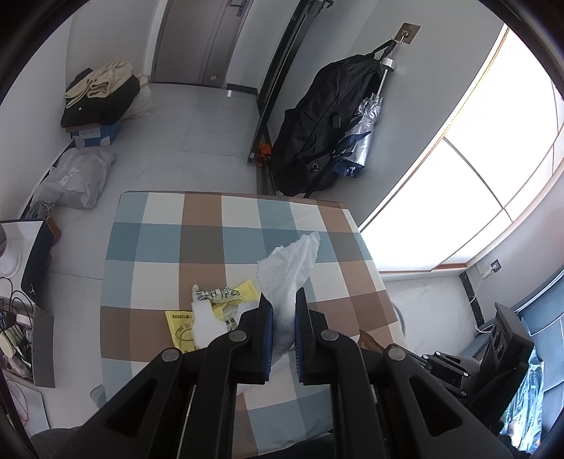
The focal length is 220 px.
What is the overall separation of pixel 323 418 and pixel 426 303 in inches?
45.23

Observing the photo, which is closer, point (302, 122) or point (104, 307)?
point (104, 307)

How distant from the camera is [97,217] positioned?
0.653 metres

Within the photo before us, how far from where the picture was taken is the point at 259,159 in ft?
3.763

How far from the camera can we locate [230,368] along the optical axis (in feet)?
0.197

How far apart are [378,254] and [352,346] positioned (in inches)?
27.28

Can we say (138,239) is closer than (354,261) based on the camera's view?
Yes

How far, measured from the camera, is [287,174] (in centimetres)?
60.3

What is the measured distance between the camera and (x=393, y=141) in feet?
1.353

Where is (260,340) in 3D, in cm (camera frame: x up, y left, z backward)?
(-3.7, 0.8, -7.5)

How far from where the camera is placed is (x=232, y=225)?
0.334 meters

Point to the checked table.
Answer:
[169, 244]

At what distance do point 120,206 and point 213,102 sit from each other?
5.938ft

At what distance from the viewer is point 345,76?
0.384 metres

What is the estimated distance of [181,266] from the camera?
0.267m

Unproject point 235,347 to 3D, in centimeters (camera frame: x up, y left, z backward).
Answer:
(-3.8, 1.6, -7.0)

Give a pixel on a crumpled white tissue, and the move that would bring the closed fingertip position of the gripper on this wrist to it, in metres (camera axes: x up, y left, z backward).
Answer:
[289,268], offset (0.021, -0.005, 0.019)

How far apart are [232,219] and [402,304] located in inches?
39.19

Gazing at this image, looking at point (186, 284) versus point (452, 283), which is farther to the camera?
point (452, 283)
